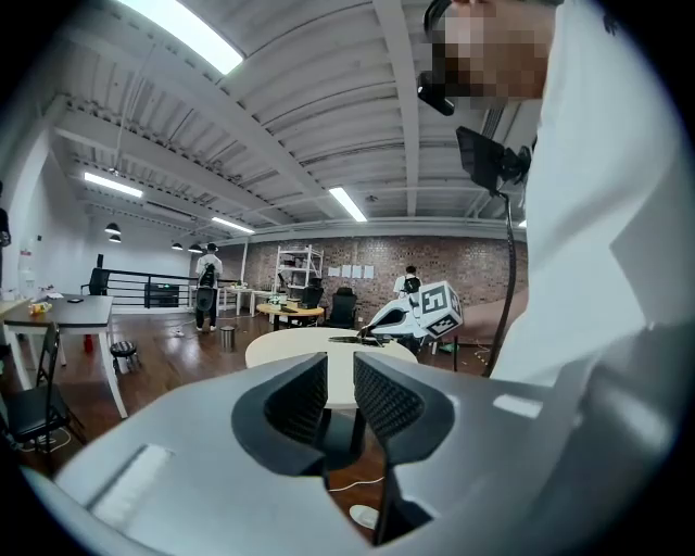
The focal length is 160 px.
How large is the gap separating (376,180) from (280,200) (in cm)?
174.7

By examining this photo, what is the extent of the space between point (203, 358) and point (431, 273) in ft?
11.157

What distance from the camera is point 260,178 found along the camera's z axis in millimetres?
2057

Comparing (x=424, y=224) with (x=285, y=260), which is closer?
(x=424, y=224)

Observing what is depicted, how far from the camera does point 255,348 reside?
684 mm

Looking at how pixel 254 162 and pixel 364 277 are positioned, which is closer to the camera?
pixel 254 162

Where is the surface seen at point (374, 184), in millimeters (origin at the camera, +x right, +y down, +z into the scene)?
(389, -1297, 2099)

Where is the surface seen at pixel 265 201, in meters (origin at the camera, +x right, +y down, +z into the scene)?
(-1.514, -1.417, 2.747)

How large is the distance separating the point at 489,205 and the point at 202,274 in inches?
186.89

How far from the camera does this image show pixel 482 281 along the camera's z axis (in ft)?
7.722

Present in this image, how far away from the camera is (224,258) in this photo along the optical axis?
4.258 m

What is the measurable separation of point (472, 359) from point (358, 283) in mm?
2200

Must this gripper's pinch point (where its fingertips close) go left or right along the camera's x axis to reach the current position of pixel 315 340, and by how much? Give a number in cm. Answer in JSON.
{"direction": "left", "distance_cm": 19.6}

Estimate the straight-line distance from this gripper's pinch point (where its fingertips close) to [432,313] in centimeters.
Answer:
17.6

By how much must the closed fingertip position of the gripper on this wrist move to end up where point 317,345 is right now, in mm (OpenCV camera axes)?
(-168, 336, 765)

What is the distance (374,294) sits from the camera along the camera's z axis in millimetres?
2920

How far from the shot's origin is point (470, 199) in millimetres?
2053

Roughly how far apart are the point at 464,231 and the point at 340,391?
2.971 meters

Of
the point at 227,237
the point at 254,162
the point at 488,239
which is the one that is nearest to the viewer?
the point at 254,162

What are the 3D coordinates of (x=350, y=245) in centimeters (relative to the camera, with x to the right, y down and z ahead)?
(7.6, -59.3, 311.6)

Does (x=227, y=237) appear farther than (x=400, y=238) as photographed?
Yes

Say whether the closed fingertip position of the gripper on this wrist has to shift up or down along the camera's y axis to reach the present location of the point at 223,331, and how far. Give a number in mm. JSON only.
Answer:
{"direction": "down", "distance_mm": 649}

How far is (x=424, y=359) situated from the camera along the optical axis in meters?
1.898

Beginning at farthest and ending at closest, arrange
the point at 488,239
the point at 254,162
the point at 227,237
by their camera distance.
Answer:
the point at 227,237, the point at 488,239, the point at 254,162

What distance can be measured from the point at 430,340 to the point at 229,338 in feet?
7.687

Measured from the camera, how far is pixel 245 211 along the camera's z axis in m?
2.845

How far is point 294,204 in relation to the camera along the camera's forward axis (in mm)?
2846
